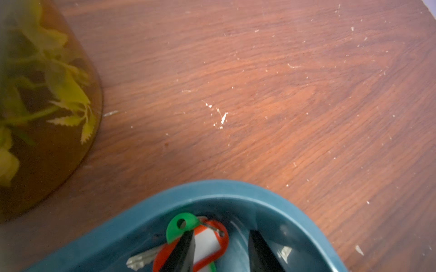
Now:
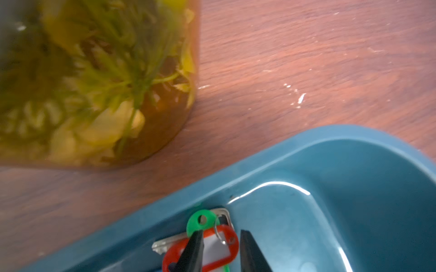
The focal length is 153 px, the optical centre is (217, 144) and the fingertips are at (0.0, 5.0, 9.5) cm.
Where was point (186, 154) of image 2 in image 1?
[87, 195]
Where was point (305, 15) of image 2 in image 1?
[227, 32]
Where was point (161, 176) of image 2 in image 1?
[50, 228]
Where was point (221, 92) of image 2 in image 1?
[132, 118]
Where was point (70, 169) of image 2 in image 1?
out of view
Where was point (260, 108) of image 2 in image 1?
[178, 132]
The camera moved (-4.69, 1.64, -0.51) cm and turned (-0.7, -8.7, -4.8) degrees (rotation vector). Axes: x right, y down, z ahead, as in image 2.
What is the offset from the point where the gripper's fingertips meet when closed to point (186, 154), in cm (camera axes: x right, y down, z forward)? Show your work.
Match in image 1: (87, 195)
Lens distortion: small
Corrected for the turn = (87, 195) rotated by (0.7, 8.7, 4.8) degrees = (120, 179)
Parallax in x = 120 - 186 = -66 px
Pixels from centre = 120 - 217 = -97 px
Depth = (focal length * move right - pixels from centre * move ahead) / parallax = (153 * (-4.69) - (-97) * (-0.51)) / (-66) = (-717.57 - 49.47) / (-66) = -767.04 / (-66) = 11.6 cm
Right of the camera = (x - centre x) * depth / focal length = (186 - 217) * 11.6 / 153 = -2.4 cm
Down from the camera = (y - centre y) * depth / focal length = (154 - 144) * 11.6 / 153 = 0.8 cm
Offset = (right, down, depth) - fingertips = (-2.4, 0.8, 11.6) - (0.0, 5.0, 9.5) = (-2.4, -4.2, 2.1) cm
Would the fingertips close on that exact spot? no
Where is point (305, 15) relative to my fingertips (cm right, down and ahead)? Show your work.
Match in image 1: (227, 32)
Lens distortion: small
Corrected for the turn = (227, 32) rotated by (0.7, 8.7, 4.8) degrees = (261, 28)
Parallax in x = 261 - 305 = -44 px
Pixels from centre = 261 - 217 = 44 px
Depth = (focal length * move right - pixels from centre * move ahead) / parallax = (153 * (-4.69) - 44 * (-0.51)) / (-44) = (-717.57 - (-22.44)) / (-44) = -695.13 / (-44) = 15.8 cm
Right of the camera: about 9.1 cm
Down from the camera: about -12.5 cm
Offset = (right, down, depth) - fingertips = (9.1, -12.5, 15.8) - (0.0, 5.0, 9.5) = (9.1, -17.5, 6.3) cm
Would the fingertips close on that exact spot? no
